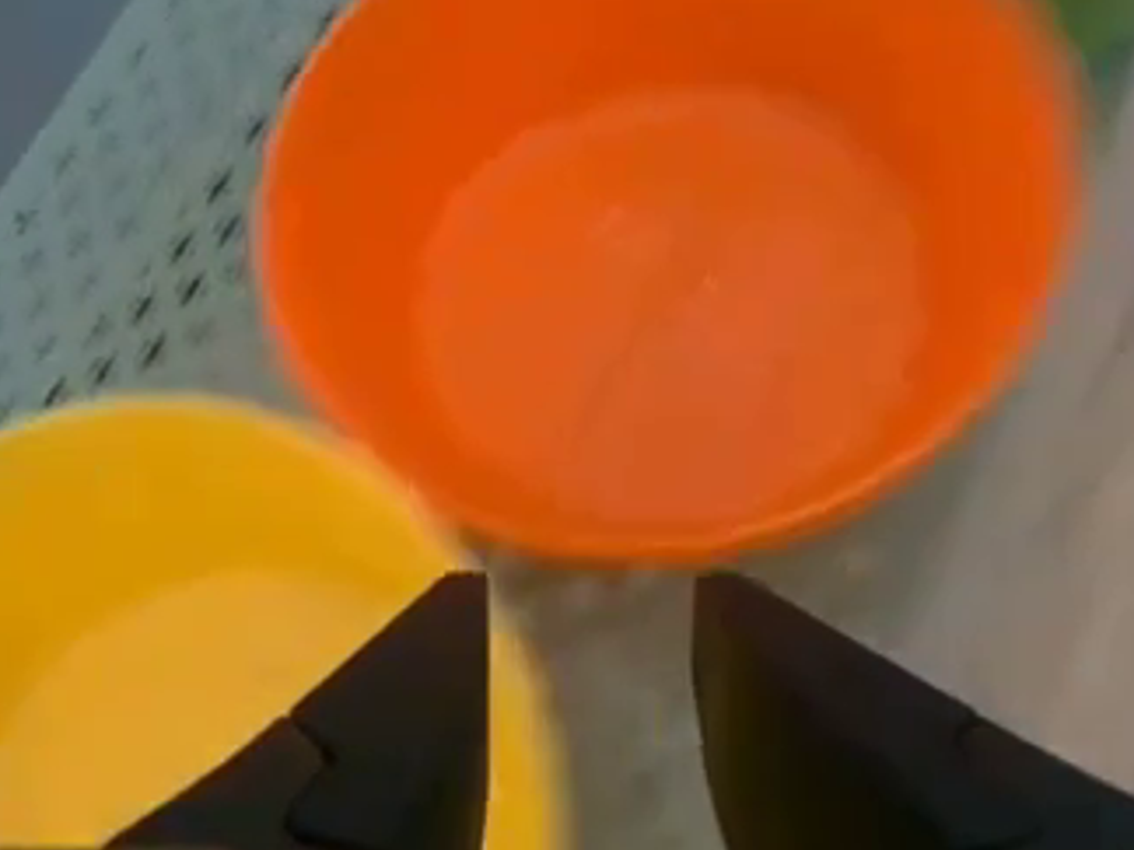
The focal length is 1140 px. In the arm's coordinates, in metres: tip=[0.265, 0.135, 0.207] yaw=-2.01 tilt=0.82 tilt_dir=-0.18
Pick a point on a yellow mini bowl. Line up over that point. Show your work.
Yellow mini bowl: pixel (71, 673)
Going straight down, the gripper lands at: (754, 840)
Offset right in the image ≈ -0.101 m
Offset up in the image ≈ 0.015 m
Image right, in the arm's axes = (cos(yaw), sin(yaw)) = (cos(-2.01), sin(-2.01)) = (-0.425, -0.905)
Image up, in the arm's axes = (-sin(yaw), cos(yaw)) = (0.905, -0.425)
Move = offset right × image right + offset up × image up = -0.101 × (-0.425, -0.905) + 0.015 × (0.905, -0.425) = (0.057, 0.085) m
Goal = tip + move = (0.265, 0.135) + (0.057, 0.085) = (0.322, 0.220) m
Distance to move = √(0.057² + 0.085²) = 0.102 m
Lined up before moving (within 0.02 m)? 0.102 ≥ 0.02, so no
